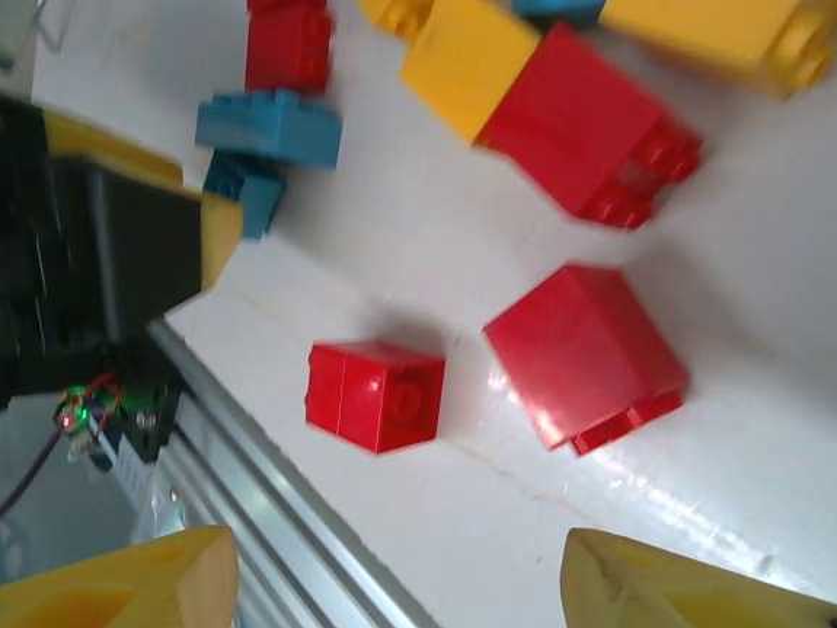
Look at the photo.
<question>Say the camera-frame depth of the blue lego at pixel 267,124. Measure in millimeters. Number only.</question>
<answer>222</answer>
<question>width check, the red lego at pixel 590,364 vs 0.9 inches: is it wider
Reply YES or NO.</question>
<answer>YES</answer>
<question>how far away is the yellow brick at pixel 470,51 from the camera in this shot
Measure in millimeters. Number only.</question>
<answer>157</answer>
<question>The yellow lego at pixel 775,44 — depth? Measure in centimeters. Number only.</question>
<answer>11.2</answer>
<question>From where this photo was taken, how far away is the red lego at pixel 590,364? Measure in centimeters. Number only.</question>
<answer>14.0</answer>
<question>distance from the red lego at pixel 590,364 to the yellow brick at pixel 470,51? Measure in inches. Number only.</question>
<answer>3.6</answer>
